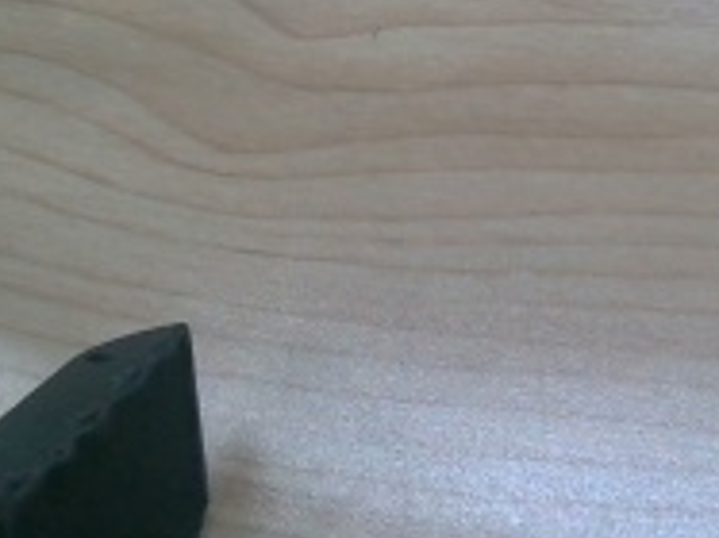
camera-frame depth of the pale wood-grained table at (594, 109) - 129 mm
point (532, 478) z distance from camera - 101 mm
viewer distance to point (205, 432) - 110 mm
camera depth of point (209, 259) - 124 mm
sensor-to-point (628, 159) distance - 124 mm
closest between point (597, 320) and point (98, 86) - point (597, 320)
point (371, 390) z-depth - 110 mm
